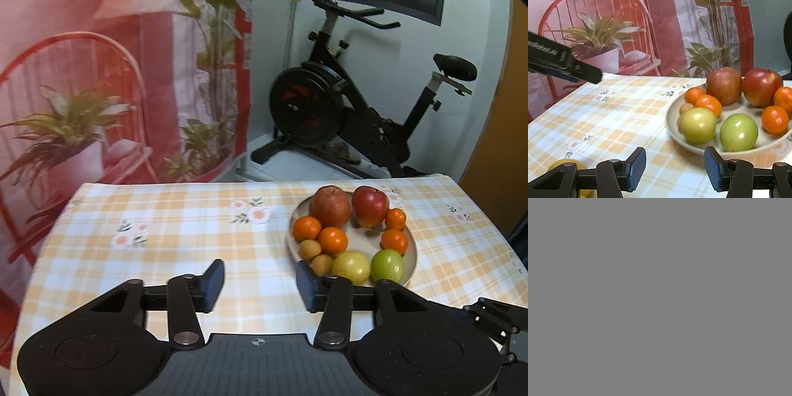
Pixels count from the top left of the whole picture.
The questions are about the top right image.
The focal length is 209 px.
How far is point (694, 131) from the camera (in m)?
0.249
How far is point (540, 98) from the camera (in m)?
0.624
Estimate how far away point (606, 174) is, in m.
0.081
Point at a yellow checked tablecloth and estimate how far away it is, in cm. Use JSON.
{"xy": [634, 119], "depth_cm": 36.9}
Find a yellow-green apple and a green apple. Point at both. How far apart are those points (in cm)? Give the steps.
Yellow-green apple: pixel (698, 125), depth ≈ 24.9 cm
Green apple: pixel (738, 132), depth ≈ 22.0 cm
Gap in the image plane ≈ 4.1 cm
Depth gap = 24.9 - 22.0 = 2.9 cm
Distance = √(gap in the image plane² + depth gap²) = √(4.1² + 2.9²) = 5.0 cm
